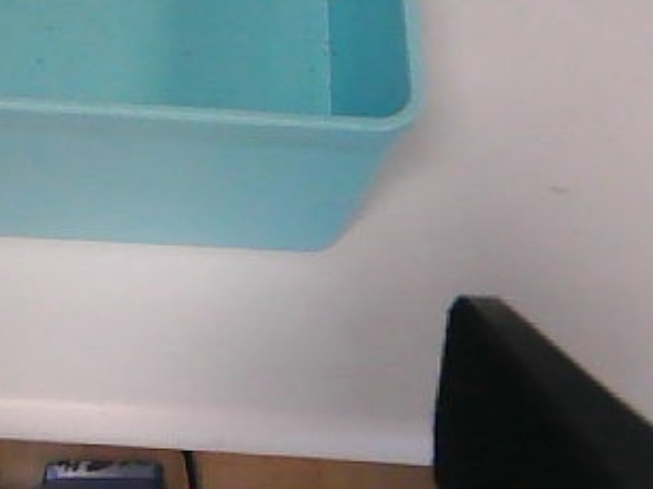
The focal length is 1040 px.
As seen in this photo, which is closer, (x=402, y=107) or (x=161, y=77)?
(x=402, y=107)

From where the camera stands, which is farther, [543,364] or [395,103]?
[395,103]

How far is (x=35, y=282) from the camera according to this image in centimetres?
36.6

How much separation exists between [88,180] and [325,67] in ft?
0.422

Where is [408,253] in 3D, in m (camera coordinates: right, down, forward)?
(0.030, 0.003, 0.391)

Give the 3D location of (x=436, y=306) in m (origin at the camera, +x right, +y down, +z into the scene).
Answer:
(0.039, 0.022, 0.384)

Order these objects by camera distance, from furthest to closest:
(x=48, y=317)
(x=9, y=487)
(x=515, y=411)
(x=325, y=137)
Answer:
(x=9, y=487) → (x=48, y=317) → (x=325, y=137) → (x=515, y=411)

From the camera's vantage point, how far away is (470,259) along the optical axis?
15.53 inches

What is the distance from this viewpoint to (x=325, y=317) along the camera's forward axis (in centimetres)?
37.6

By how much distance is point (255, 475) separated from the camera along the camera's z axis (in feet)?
3.563

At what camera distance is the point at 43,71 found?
0.398 m

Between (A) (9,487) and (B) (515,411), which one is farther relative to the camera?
(A) (9,487)

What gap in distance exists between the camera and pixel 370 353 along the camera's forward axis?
0.373 meters

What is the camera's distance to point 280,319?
0.373m

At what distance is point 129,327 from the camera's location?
0.364m

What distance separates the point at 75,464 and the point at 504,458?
98.5cm

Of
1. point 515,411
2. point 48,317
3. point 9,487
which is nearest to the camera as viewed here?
point 515,411

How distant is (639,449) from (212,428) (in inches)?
10.95

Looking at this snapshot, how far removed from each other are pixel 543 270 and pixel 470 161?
50mm

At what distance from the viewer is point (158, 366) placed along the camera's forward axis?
36.0 centimetres

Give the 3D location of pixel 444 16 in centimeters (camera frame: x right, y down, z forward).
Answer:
(5.0, -9.7, 44.2)

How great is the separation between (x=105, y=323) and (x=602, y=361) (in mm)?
174

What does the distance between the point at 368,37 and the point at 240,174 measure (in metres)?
0.074
